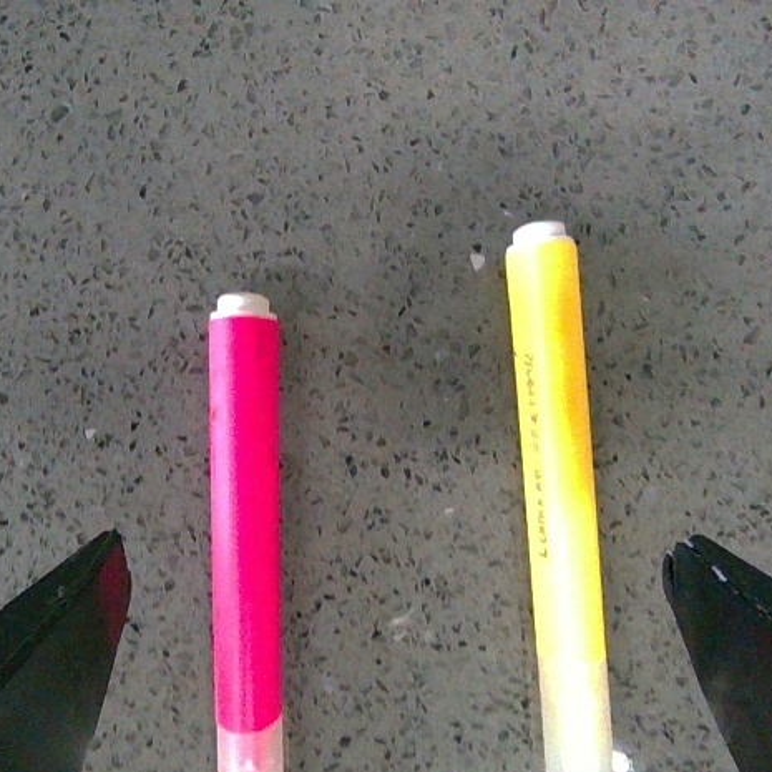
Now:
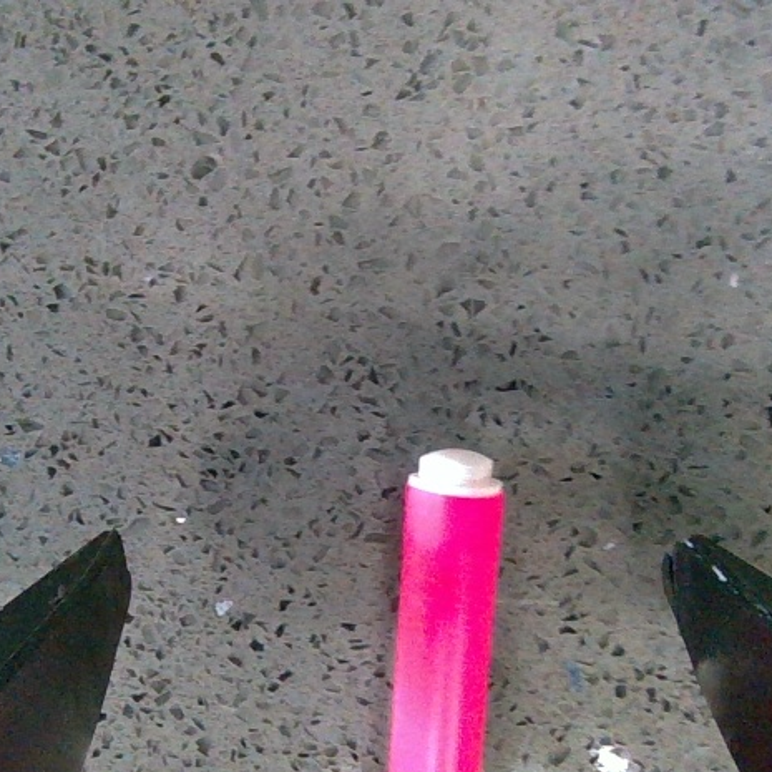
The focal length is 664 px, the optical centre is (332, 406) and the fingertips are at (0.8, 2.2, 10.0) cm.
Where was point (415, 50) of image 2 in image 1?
[204, 22]
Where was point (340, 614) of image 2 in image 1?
[175, 429]
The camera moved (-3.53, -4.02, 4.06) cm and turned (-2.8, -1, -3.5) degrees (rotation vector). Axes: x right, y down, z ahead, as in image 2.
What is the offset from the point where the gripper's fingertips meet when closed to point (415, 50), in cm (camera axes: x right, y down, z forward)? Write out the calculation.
Match in image 1: (204, 22)
Lens distortion: small
With the camera's turn undone = (204, 22) rotated by (2.8, 1, 3.5) degrees = (238, -28)
Disparity in x = 238 - 415 = -177 px
Pixels from centre = 238 - 332 = -94 px
Depth = (focal length · move right - pixels from centre · move ahead) / disparity = (664 · (-3.53) - (-94) · 4.06) / (-177) = (-2343.92 - (-381.64)) / (-177) = -1962.28 / (-177) = 11.1 cm
Right of the camera = (x - centre x) · depth / focal length = (415 - 332) · 11.1 / 664 = 1.4 cm
Down from the camera = (y - centre y) · depth / focal length = (50 - 406) · 11.1 / 664 = -6.0 cm
Offset = (right, down, depth) - fingertips = (1.4, -6.0, 11.1) - (0.8, 2.2, 10.0) = (0.6, -8.2, 1.1) cm
If I closed now, would that point be between the fingertips? no
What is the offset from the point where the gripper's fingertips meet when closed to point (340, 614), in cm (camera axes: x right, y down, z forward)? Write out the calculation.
Match in image 1: (175, 429)
Lens distortion: small
With the camera's turn undone = (175, 429) rotated by (2.8, 1, 3.5) degrees = (187, 387)
Disparity in y = 387 - 614 = -227 px
Pixels from centre = 387 - 406 = -19 px
Depth = (focal length · move down - pixels from centre · move ahead) / disparity = (664 · (-4.02) - (-19) · 4.06) / (-227) = (-2669.28 - (-77.14)) / (-227) = -2592.14 / (-227) = 11.4 cm
Right of the camera = (x - centre x) · depth / focal length = (340 - 332) · 11.4 / 664 = 0.1 cm
Down from the camera = (y - centre y) · depth / focal length = (614 - 406) · 11.4 / 664 = 3.6 cm
Offset = (right, down, depth) - fingertips = (0.1, 3.6, 11.4) - (0.8, 2.2, 10.0) = (-0.7, 1.4, 1.4) cm
If I closed now, would that point be between the fingertips? no
